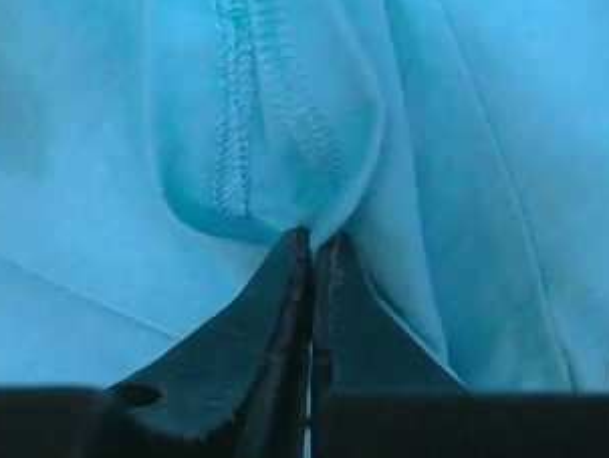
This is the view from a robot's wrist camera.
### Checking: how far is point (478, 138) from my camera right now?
150 mm

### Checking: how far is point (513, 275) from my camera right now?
157 mm

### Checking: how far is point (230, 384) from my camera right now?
80 mm

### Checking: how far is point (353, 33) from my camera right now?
141 mm

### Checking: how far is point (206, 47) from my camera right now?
145 mm

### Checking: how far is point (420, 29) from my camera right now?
145 mm

